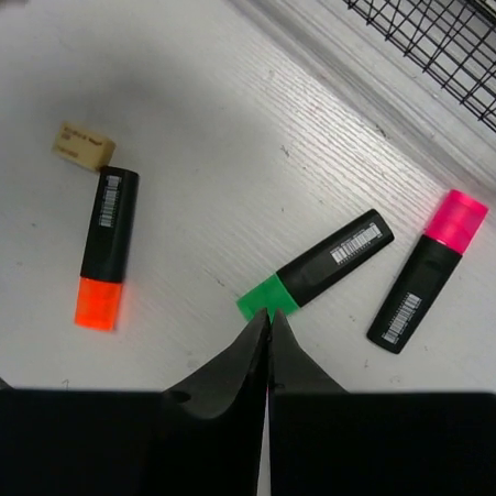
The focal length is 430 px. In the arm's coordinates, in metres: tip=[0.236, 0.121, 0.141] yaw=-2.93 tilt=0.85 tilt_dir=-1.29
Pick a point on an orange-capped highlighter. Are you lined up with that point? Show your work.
Orange-capped highlighter: pixel (103, 268)
Where the gripper would land, going straight down: (293, 289)
Offset right in the picture ~ -0.120 m
Offset up in the picture ~ 0.011 m
Picture right, in the arm's axes = (cos(yaw), sin(yaw)) = (cos(-2.93), sin(-2.93)) = (-0.978, -0.210)
Picture up, in the arm's axes = (-sin(yaw), cos(yaw)) = (0.210, -0.978)
Move = offset right * picture right + offset up * picture up = -0.120 * (-0.978, -0.210) + 0.011 * (0.210, -0.978) = (0.120, 0.014) m
Target = tip + move = (0.236, 0.121) + (0.120, 0.014) = (0.356, 0.135) m
Length of the move = sqrt(0.120**2 + 0.014**2) = 0.121 m
Lined up (within 0.02 m)? 0.121 >= 0.02, so no
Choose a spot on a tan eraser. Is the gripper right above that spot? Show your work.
Tan eraser: pixel (79, 145)
Where the gripper would land, going straight down: (293, 289)
Offset right in the picture ~ -0.137 m
Offset up in the picture ~ 0.089 m
Picture right, in the arm's axes = (cos(yaw), sin(yaw)) = (cos(-2.93), sin(-2.93)) = (-0.978, -0.210)
Picture up, in the arm's axes = (-sin(yaw), cos(yaw)) = (0.210, -0.978)
Move = offset right * picture right + offset up * picture up = -0.137 * (-0.978, -0.210) + 0.089 * (0.210, -0.978) = (0.153, -0.058) m
Target = tip + move = (0.236, 0.121) + (0.153, -0.058) = (0.389, 0.063) m
Length of the move = sqrt(0.153**2 + (-0.058)**2) = 0.164 m
Lined up (within 0.02 m)? 0.164 >= 0.02, so no
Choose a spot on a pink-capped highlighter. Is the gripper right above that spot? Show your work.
Pink-capped highlighter: pixel (438, 252)
Where the gripper would land, going straight down: (293, 289)
Offset right in the picture ~ 0.087 m
Offset up in the picture ~ 0.023 m
Picture right, in the arm's axes = (cos(yaw), sin(yaw)) = (cos(-2.93), sin(-2.93)) = (-0.978, -0.210)
Picture up, in the arm's axes = (-sin(yaw), cos(yaw)) = (0.210, -0.978)
Move = offset right * picture right + offset up * picture up = 0.087 * (-0.978, -0.210) + 0.023 * (0.210, -0.978) = (-0.080, -0.041) m
Target = tip + move = (0.236, 0.121) + (-0.080, -0.041) = (0.156, 0.080) m
Length of the move = sqrt((-0.080)**2 + (-0.041)**2) = 0.090 m
Lined up (within 0.02 m)? 0.090 >= 0.02, so no
